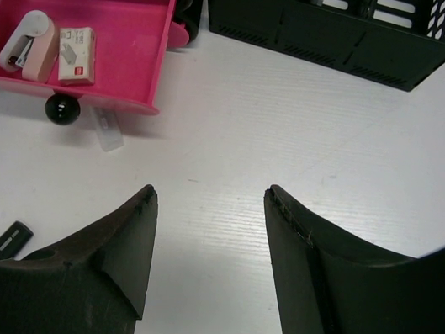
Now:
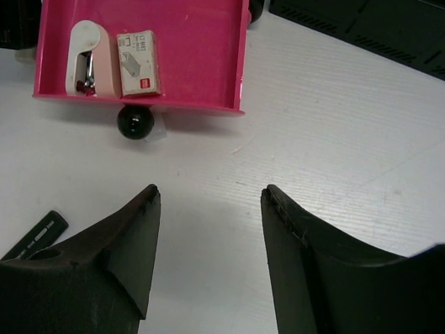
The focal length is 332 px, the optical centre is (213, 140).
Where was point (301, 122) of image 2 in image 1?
[244, 122]
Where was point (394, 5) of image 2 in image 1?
[305, 15]
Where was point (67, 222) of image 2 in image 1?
[32, 231]
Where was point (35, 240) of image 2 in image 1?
[0, 249]
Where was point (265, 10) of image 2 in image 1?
[204, 29]
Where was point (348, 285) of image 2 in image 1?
on the gripper
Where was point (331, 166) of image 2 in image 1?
[273, 158]
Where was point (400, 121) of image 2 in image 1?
[330, 115]
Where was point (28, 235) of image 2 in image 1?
out of view
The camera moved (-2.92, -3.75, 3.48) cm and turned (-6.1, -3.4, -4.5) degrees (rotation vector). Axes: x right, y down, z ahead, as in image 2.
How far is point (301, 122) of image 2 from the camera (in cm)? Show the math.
In image 1: (244, 122)
Lens distortion: small
Corrected for the turn = (244, 122) rotated by (6.1, 3.4, 4.5) degrees = (267, 89)
Shift in x = 267 - 301 = -34 px
Pixels from centre = 267 - 213 = 54 px
Depth = (focal length × move right - pixels from centre × move ahead) / shift = (332 × (-2.92) - 54 × 3.48) / (-34) = (-969.44 - 187.92) / (-34) = -1157.36 / (-34) = 34.0 cm
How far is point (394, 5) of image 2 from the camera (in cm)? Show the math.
In image 1: (305, 15)
Lens distortion: small
Corrected for the turn = (305, 15) rotated by (6.1, 3.4, 4.5) degrees = (343, -21)
Shift in x = 343 - 394 = -51 px
Pixels from centre = 343 - 213 = 130 px
Depth = (focal length × move right - pixels from centre × move ahead) / shift = (332 × (-2.92) - 130 × 3.48) / (-51) = (-969.44 - 452.4) / (-51) = -1421.84 / (-51) = 27.9 cm
